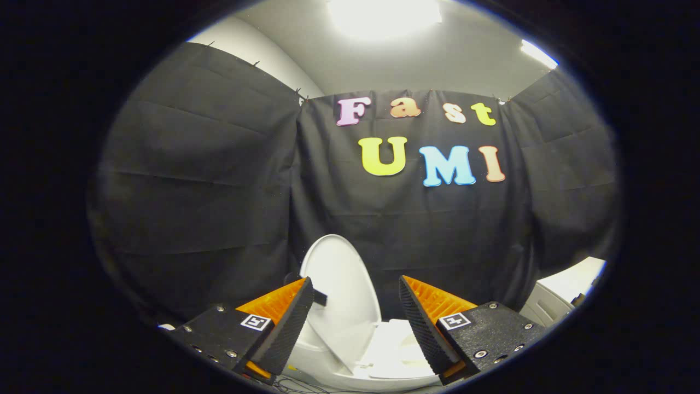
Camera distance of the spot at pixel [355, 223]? ~1090 millimetres
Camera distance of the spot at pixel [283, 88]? ~1042 millimetres
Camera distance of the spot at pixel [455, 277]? ~978 millimetres
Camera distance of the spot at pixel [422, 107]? ~1122 millimetres
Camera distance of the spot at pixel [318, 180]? ~1116 millimetres
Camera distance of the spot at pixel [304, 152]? ~1156 millimetres
